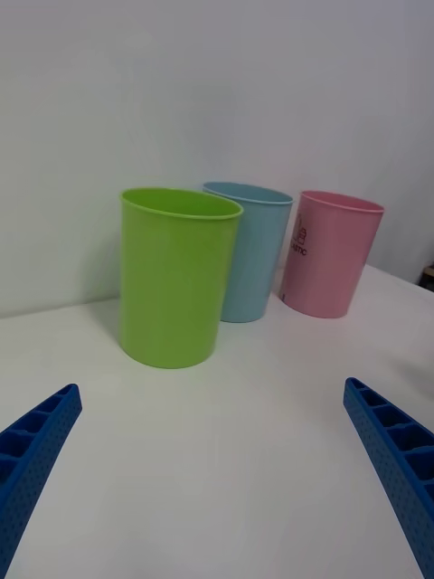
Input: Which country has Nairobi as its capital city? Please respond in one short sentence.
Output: Nairobi is the capital city of Kenya.
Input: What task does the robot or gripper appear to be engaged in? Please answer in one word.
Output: Grasping
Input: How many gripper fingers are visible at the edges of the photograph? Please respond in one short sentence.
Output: Two gripper fingers are visible.
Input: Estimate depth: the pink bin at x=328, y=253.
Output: approx. 60.9 centimeters
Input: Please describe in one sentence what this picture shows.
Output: Three cup-shaped containers, one green, one light blue and one pink, stand on a white surface near a pale wall, with blue gripper fingers visible at the lower left and right edges.
